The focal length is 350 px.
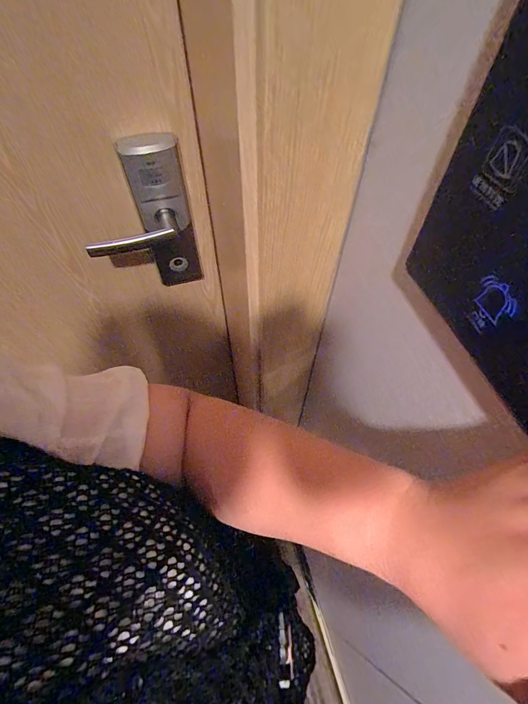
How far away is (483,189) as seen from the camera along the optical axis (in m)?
0.153

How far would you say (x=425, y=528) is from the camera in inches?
5.96

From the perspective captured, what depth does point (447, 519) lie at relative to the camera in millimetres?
148

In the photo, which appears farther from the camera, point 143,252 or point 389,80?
point 143,252

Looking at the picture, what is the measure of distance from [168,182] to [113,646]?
45.9cm

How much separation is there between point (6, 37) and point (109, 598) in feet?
1.364

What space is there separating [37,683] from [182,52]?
21.33 inches

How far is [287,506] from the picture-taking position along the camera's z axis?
0.206 m

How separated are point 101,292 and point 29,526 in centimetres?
53.3

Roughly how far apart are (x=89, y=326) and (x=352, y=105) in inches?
23.90

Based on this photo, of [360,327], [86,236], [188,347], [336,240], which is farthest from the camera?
[188,347]

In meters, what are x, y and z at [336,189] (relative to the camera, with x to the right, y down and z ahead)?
(0.055, -0.123, 0.266)

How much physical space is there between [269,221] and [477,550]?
0.247 m

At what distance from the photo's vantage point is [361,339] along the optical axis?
43.9cm

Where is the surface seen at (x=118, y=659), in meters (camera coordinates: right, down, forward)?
(-0.066, 0.140, 0.159)

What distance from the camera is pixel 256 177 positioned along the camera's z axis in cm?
25.8

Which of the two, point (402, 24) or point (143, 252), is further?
point (143, 252)

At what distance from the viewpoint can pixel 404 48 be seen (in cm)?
20.3

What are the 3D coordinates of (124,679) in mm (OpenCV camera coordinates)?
(-62, 147, 157)

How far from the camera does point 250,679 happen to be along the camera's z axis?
20.7 centimetres

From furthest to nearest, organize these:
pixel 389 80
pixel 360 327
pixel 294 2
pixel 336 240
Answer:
pixel 360 327
pixel 336 240
pixel 389 80
pixel 294 2

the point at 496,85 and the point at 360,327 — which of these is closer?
the point at 496,85

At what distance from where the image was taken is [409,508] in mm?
162
